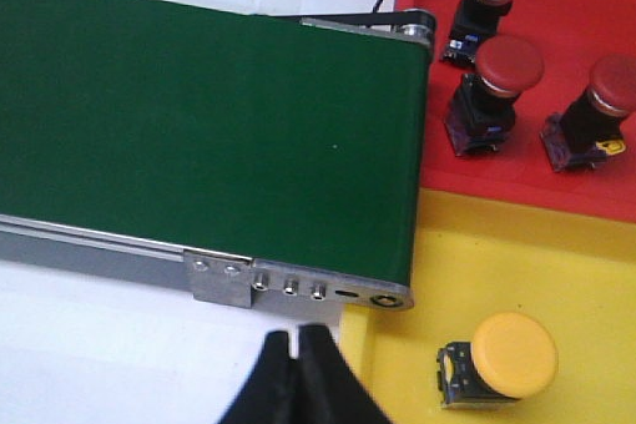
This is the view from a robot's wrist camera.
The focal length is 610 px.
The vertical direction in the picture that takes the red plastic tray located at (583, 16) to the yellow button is down.
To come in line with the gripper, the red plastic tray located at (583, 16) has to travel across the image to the left.
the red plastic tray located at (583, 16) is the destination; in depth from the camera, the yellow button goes farther
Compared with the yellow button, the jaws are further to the left in the image.
